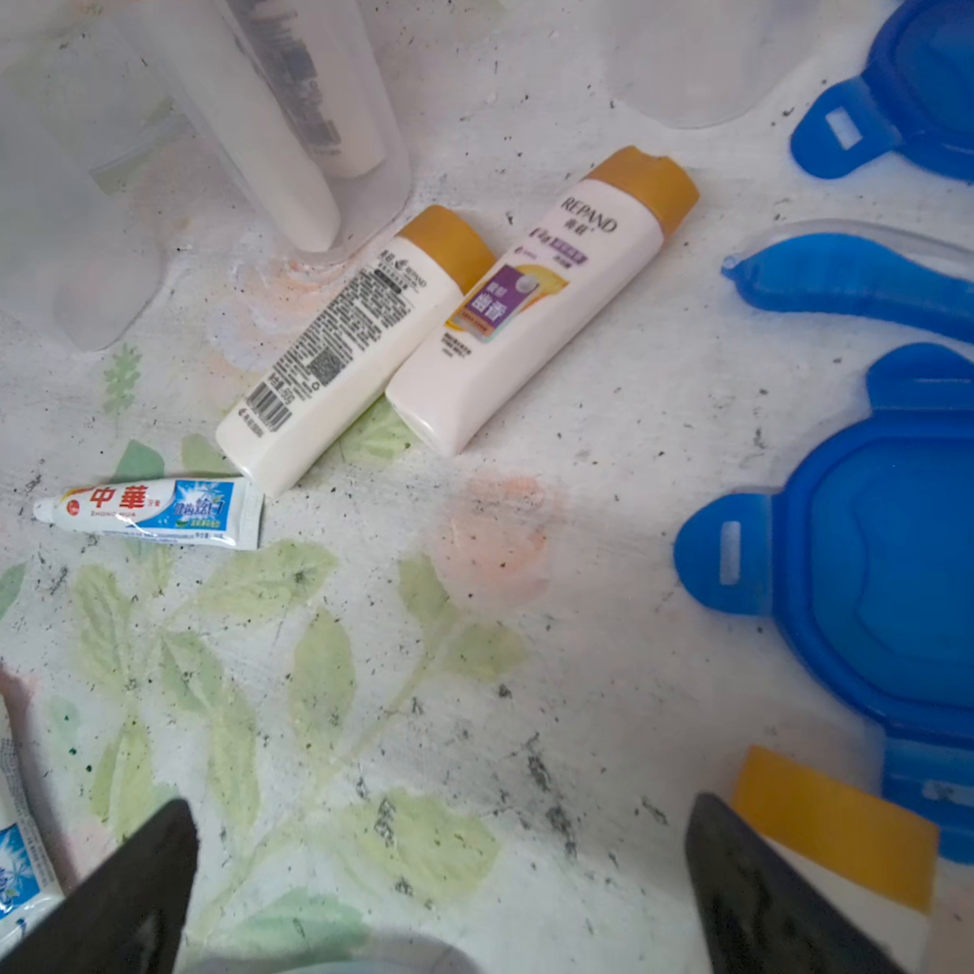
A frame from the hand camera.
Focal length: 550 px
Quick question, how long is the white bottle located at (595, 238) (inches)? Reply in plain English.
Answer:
From one end to the other, the white bottle located at (595, 238) is roughly 4.8 in.
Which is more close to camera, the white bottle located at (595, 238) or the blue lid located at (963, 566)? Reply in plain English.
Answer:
Comparing how far the white bottle located at (595, 238) and the blue lid located at (963, 566) are from the camera, the nearer is the blue lid.
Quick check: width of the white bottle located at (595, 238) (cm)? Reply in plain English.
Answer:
The true width of the white bottle located at (595, 238) is 3.6 cm.
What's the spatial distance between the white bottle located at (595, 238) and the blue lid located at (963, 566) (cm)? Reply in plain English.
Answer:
The distance of the white bottle located at (595, 238) from the blue lid located at (963, 566) is about 13.6 cm.
